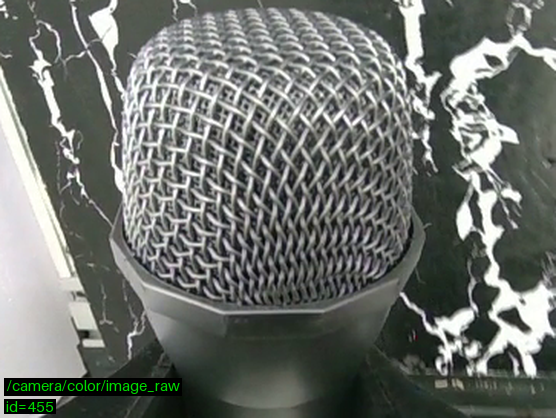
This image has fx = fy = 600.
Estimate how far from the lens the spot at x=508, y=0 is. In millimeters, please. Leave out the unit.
235

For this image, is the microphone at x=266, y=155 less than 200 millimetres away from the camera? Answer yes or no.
yes

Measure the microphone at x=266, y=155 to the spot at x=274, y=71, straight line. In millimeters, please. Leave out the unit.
11

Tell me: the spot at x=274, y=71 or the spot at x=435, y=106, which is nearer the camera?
spot at x=274, y=71

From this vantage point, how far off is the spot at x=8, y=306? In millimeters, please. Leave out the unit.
387

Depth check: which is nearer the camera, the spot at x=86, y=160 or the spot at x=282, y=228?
spot at x=282, y=228

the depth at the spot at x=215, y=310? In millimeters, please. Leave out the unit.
87

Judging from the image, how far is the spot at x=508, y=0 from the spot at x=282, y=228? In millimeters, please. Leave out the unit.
191

